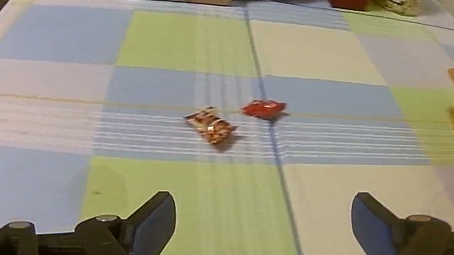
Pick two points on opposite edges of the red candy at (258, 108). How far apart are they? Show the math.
Physical span: about 4.4 cm
Edge pixels: (243, 106), (284, 112)
Span in the image = sqrt((284 - 243)^2 + (112 - 106)^2) = 41 px
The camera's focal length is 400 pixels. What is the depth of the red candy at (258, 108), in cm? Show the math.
Depth = focal length * physical span / span in the image = 400 * 4.4 / 41 = 42.9 cm
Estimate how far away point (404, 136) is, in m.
0.444
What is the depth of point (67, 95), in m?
0.395
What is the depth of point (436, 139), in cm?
44.7
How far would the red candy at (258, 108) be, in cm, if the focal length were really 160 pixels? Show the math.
Depth = focal length * physical span / span in the image = 160 * 4.4 / 41 = 17.2 cm
